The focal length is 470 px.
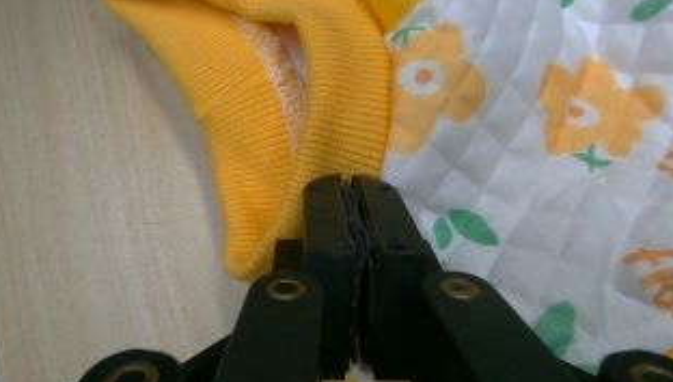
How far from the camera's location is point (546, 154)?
11.0 centimetres

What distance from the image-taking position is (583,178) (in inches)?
4.18

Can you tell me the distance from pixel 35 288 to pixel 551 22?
152 mm

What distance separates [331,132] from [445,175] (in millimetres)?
27

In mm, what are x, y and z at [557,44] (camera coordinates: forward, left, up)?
(117, -54, 36)

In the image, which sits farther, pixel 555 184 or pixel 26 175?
pixel 26 175

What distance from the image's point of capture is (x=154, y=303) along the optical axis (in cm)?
12.2

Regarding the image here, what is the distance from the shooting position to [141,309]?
122 millimetres

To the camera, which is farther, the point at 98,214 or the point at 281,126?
the point at 98,214

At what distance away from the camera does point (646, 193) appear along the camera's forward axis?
102 mm

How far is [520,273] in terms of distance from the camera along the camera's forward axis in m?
0.099

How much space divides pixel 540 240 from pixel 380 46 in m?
0.053

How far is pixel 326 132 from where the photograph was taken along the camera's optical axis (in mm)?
94

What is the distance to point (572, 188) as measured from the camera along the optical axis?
0.105 meters

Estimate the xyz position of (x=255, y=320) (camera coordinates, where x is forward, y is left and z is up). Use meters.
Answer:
(0.061, 0.011, -0.017)

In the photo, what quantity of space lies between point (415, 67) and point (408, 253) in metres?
0.045

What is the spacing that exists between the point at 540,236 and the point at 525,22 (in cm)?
4.8

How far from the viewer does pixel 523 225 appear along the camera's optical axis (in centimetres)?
10.3

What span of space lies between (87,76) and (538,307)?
0.146m

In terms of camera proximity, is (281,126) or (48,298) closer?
(281,126)

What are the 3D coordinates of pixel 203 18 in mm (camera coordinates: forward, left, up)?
(115, 33, 43)
